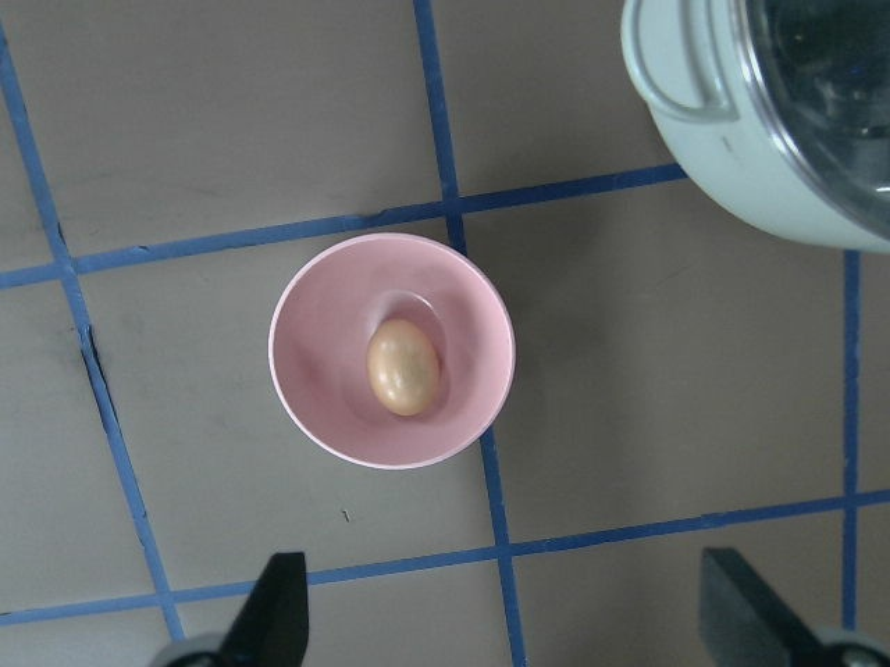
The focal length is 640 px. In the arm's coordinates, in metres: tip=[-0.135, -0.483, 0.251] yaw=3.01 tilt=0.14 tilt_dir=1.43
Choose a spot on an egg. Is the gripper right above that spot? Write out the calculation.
Egg: pixel (402, 367)
Where the gripper would land: (469, 338)
Offset right in the picture ≈ -0.040 m
Offset up in the picture ≈ -0.013 m
Picture right, in the arm's axes = (cos(yaw), sin(yaw)) = (cos(3.01), sin(3.01)) = (-0.991, 0.131)
Picture up, in the arm's axes = (-sin(yaw), cos(yaw)) = (-0.131, -0.991)
Move = offset right · picture right + offset up · picture up = -0.040 · (-0.991, 0.131) + (-0.013) · (-0.131, -0.991) = (0.041, 0.008) m
Goal = tip + move = (-0.135, -0.483) + (0.041, 0.008) = (-0.094, -0.475) m
Length of the move = √(0.041² + 0.008²) = 0.042 m
Lined up (within 0.02 m)? 0.042 ≥ 0.02, so no
